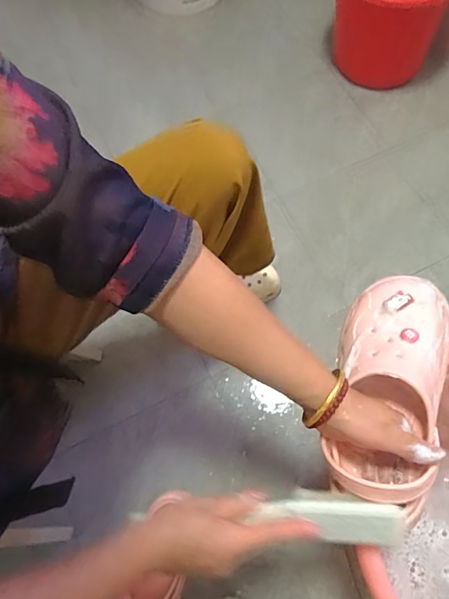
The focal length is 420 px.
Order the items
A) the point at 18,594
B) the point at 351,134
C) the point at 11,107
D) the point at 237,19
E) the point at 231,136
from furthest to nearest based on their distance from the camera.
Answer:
the point at 237,19, the point at 351,134, the point at 231,136, the point at 18,594, the point at 11,107

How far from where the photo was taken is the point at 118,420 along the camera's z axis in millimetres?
833

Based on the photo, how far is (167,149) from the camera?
45.1 cm

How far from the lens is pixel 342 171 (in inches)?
38.62

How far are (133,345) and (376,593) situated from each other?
605 millimetres

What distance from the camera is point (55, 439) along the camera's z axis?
0.548m

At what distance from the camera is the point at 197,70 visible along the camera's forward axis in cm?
126.6

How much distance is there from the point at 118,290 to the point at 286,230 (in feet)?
2.064

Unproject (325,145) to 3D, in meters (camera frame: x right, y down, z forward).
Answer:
(0.265, -0.402, 1.037)

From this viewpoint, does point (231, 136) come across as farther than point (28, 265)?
No

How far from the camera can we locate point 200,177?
445mm

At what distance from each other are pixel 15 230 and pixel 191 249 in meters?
0.117

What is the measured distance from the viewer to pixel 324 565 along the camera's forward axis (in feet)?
2.287

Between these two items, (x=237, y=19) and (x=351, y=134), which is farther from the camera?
(x=237, y=19)

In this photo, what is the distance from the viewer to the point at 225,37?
1271 millimetres

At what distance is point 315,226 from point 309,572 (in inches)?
25.32

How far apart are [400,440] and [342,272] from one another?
0.542 metres

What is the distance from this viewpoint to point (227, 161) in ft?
1.439

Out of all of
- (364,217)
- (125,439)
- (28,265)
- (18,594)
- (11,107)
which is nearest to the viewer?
(11,107)

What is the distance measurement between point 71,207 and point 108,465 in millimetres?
633

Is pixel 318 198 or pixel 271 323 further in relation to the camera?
pixel 318 198

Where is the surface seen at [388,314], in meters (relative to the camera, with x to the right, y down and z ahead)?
(0.181, 0.013, 0.440)

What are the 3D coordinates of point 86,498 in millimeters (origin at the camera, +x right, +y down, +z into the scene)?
(-219, 323, 763)
